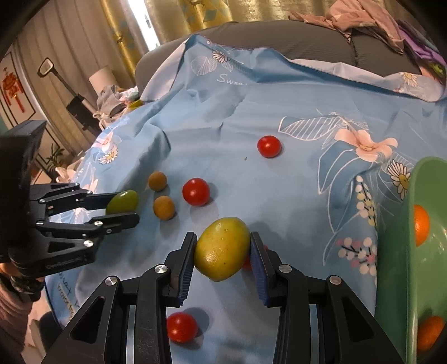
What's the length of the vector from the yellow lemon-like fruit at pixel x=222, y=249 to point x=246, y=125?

about 7.2 inches

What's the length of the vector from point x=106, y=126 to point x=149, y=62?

about 11.9 inches

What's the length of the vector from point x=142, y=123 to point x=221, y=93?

about 8.1 inches

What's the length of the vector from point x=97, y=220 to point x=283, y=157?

about 8.7 inches

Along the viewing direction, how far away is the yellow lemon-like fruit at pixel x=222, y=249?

about 3.8 inches

